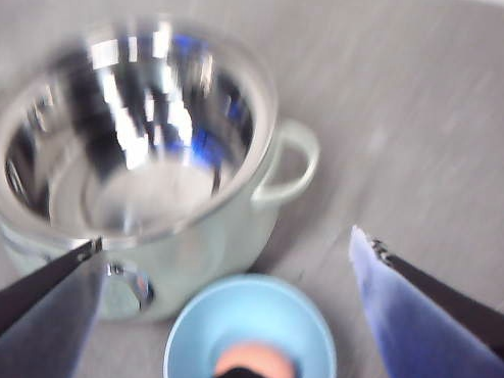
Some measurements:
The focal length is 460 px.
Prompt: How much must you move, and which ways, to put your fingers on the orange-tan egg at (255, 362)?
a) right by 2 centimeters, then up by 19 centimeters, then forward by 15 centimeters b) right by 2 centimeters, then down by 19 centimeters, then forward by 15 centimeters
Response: b

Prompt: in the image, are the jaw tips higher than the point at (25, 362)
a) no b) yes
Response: b

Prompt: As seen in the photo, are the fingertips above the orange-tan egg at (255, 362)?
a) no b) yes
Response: b

